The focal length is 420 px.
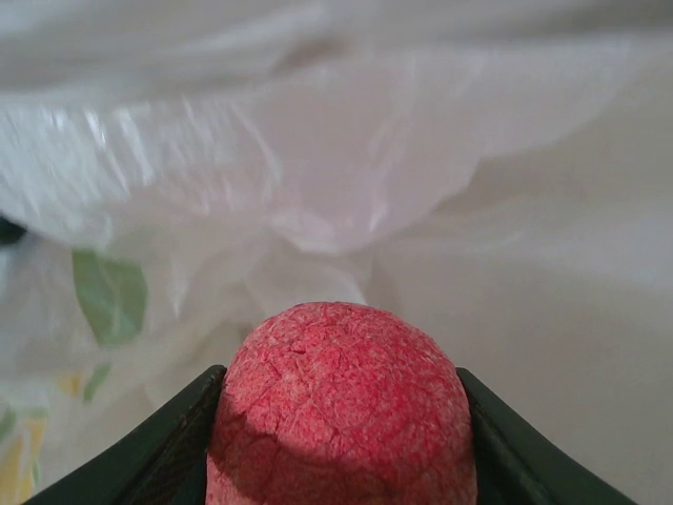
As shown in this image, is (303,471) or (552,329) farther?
(552,329)

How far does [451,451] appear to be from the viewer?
0.240 ft

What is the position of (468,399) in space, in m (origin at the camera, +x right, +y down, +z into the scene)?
(0.027, 0.030, 0.083)

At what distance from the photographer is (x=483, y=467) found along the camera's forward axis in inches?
2.97

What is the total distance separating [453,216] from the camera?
0.239 meters

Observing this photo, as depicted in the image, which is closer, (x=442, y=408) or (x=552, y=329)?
(x=442, y=408)

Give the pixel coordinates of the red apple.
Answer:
[342,404]

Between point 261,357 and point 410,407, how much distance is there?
0.031 m

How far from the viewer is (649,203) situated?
0.181 meters

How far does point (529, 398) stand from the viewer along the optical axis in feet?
0.531

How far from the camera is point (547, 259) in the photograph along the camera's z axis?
0.631ft

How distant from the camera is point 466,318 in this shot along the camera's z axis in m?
0.197

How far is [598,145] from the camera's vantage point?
8.38 inches

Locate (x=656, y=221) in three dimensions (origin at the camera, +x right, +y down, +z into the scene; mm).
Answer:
(137, -12, 175)

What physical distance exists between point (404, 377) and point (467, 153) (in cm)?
21.8

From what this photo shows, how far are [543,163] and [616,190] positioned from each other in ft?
0.139

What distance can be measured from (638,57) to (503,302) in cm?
16.9

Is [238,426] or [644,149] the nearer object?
[238,426]
